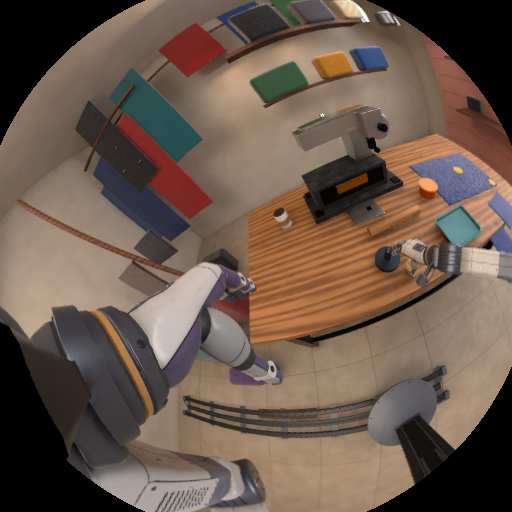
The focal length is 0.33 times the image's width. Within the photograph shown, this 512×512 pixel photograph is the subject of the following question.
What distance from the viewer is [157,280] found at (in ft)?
3.907

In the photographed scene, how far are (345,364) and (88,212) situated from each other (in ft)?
10.507

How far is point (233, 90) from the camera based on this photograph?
4.555ft

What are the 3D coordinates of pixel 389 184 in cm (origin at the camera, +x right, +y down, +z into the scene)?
(71.0, -38.0, 63.7)

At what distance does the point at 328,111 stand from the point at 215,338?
9.019 feet

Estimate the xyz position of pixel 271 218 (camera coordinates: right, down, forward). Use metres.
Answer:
(0.102, -0.248, 1.089)

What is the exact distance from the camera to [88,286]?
46.53 inches

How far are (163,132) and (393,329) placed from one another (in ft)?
8.940

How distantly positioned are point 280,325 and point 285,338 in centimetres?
6.0

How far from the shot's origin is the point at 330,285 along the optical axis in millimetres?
624

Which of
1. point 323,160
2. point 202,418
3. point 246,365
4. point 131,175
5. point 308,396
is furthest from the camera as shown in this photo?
point 323,160

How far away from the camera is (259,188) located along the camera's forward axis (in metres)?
2.590

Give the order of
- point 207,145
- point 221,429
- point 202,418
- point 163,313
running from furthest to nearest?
point 207,145 > point 202,418 > point 221,429 > point 163,313

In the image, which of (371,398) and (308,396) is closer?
(371,398)

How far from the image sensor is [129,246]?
187.1cm

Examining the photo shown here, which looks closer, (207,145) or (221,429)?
(221,429)

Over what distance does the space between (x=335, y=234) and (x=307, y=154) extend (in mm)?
2032

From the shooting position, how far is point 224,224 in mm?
3135

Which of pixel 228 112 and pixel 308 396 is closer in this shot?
pixel 308 396

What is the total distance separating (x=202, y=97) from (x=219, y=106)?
27.9cm

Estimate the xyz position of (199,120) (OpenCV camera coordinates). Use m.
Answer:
(-0.770, -1.847, 1.675)

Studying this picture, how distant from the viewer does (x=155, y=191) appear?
2445 mm

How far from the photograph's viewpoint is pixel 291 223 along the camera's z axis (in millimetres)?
946
